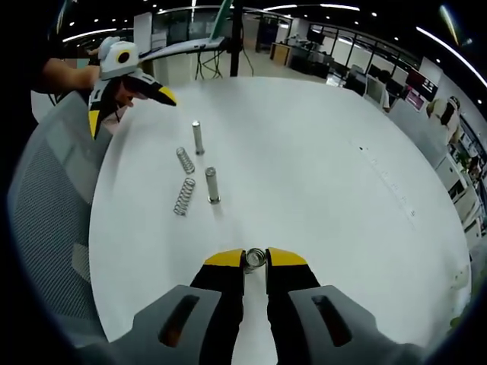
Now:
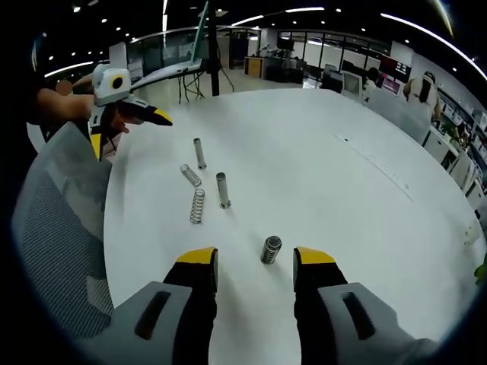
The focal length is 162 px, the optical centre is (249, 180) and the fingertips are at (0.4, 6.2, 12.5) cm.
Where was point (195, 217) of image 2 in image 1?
[180, 208]
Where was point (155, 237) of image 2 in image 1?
[137, 223]
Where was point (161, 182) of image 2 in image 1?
[155, 162]
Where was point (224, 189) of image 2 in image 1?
[214, 185]
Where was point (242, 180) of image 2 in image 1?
[239, 174]
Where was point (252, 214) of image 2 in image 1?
[241, 215]
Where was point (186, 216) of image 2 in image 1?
[171, 205]
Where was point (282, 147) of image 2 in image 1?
[291, 144]
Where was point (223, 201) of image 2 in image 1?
[212, 196]
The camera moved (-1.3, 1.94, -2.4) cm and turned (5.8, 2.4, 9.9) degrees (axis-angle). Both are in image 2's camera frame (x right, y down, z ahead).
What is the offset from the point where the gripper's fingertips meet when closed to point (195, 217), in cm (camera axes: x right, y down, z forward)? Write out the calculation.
In image 1: (180, 208)
Lens distortion: small
Corrected for the turn = (180, 208) rotated by (-5.8, -2.4, -9.9) degrees = (177, 239)
Shift in y = 239 - 217 = 22 px
Pixels from centre = 239 - 180 = 59 px
Depth = (focal length · move down - pixels from centre · move ahead) / shift = (162 · 1.94 - 59 · (-2.4)) / 22 = (314.28 - (-141.6)) / 22 = 455.88 / 22 = 20.7 cm
Right of the camera ≈ -7.3 cm
Down from the camera ≈ 5.1 cm
From the fingertips = (right, down, depth) - fingertips = (-7.3, 5.1, 20.7) - (0.4, 6.2, 12.5) = (-7.7, -1.1, 8.2) cm
Between the fingers? no
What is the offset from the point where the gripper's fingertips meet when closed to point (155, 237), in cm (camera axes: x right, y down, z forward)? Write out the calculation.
In image 1: (137, 223)
Lens distortion: too large to triangulate
Estimated depth ≈ 18.4 cm
Right of the camera ≈ -12.9 cm
Down from the camera ≈ 7.9 cm
From the fingertips = (right, down, depth) - fingertips = (-12.9, 7.9, 18.4) - (0.4, 6.2, 12.5) = (-13.3, 1.7, 5.9) cm
Between the fingers? no
